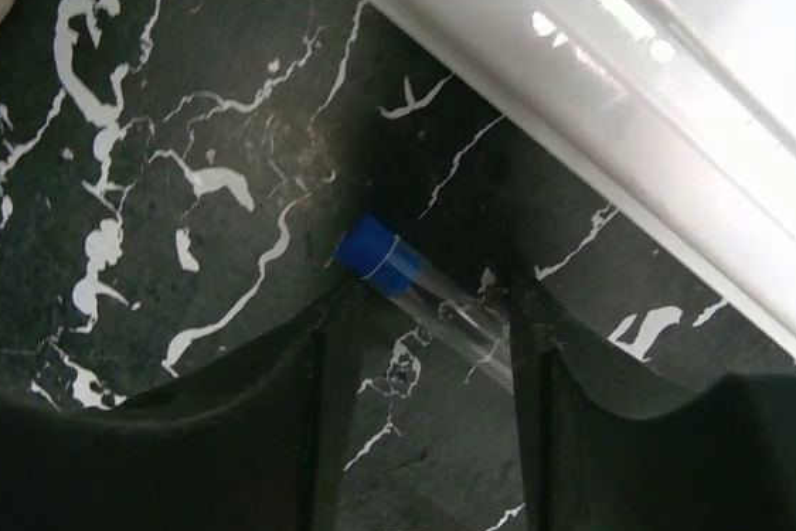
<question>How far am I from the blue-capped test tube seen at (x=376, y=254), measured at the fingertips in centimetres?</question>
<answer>1.7cm</answer>
